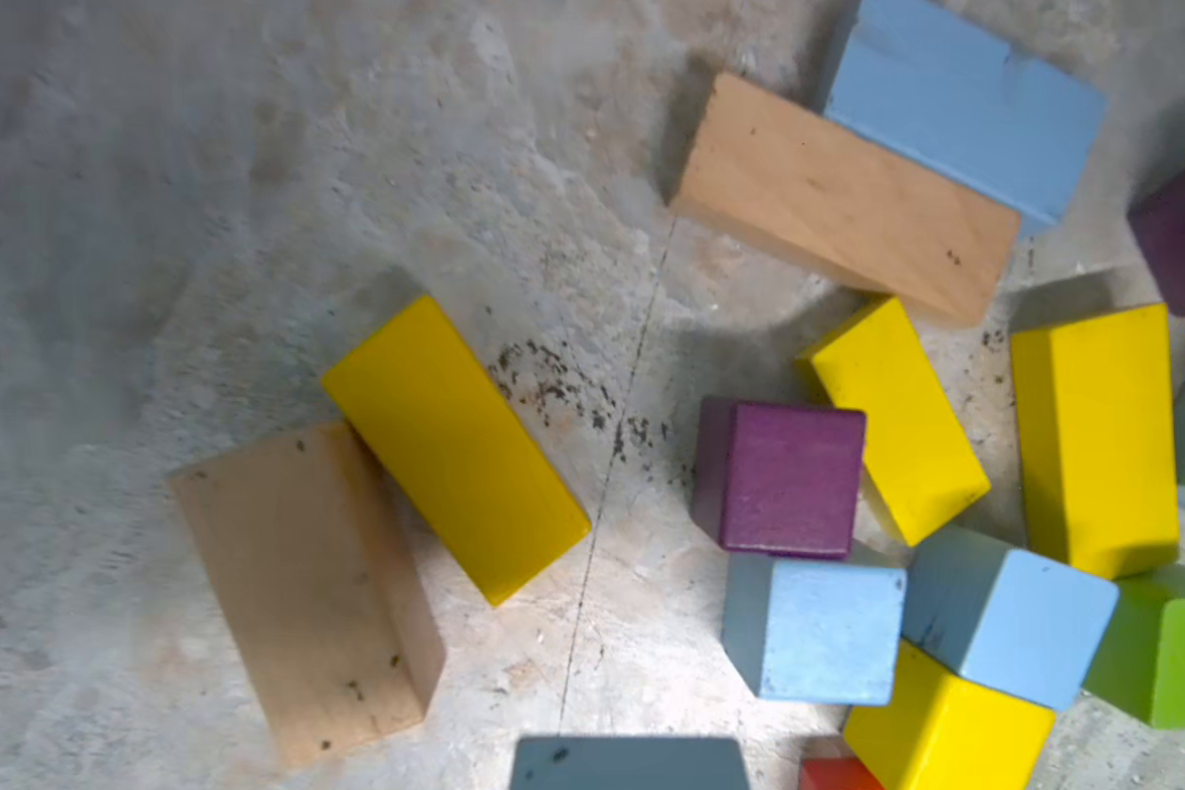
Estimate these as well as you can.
Question: please estimate depth for the wooden block at pixel (787, 179)
(in cm)
Answer: 14 cm

Question: Tell me how long the wooden block at pixel (787, 179) is, end to end. (in cm)
Answer: 7 cm

Question: Report the depth value at the blue brick at pixel (926, 85). (in cm)
Answer: 14 cm

Question: What is the longest dimension of the blue brick at pixel (926, 85)? (in cm)
Answer: 6 cm

